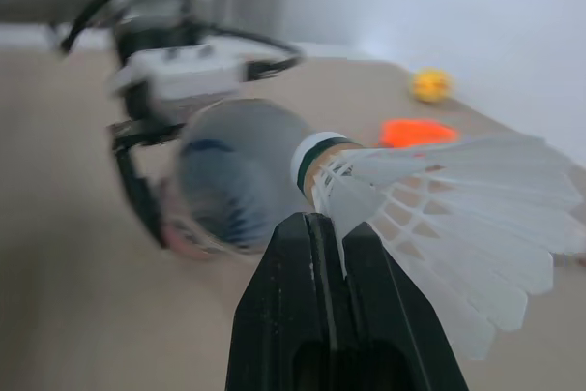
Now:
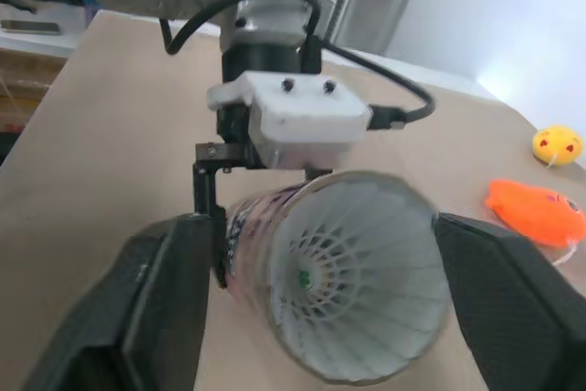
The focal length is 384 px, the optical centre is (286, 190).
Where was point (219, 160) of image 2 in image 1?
[133, 135]
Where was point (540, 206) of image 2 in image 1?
[420, 132]
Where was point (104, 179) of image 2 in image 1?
[33, 194]
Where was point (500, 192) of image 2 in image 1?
[389, 129]
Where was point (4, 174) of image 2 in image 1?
out of view
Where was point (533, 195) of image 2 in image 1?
[413, 125]
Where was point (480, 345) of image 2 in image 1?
on the gripper
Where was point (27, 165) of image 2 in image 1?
out of view
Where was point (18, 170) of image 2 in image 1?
out of view
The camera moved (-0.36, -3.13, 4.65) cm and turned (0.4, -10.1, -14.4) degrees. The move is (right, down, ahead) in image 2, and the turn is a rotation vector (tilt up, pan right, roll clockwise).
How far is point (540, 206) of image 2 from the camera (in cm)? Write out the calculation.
Same point in image 1: (420, 132)
Lens distortion: small
With the camera's turn undone = (420, 132) rotated by (-0.4, 10.1, 14.4) degrees = (512, 177)
Shift in y = 177 - 206 = -29 px
Pixels from centre = 177 - 190 = -13 px
Depth = (focal length × move down - pixels from centre × move ahead) / shift = (384 × (-3.13) - (-13) × 4.65) / (-29) = (-1201.92 - (-60.45)) / (-29) = -1141.47 / (-29) = 39.4 cm
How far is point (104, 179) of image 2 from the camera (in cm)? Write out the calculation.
Same point in image 1: (33, 194)
Lens distortion: small
With the camera's turn undone = (33, 194) rotated by (-0.4, 10.1, 14.4) degrees = (126, 147)
Shift in y = 147 - 179 = -32 px
Pixels from centre = 147 - 190 = -43 px
Depth = (focal length × move down - pixels from centre × move ahead) / shift = (384 × (-3.13) - (-43) × 4.65) / (-32) = (-1201.92 - (-199.95)) / (-32) = -1001.97 / (-32) = 31.3 cm
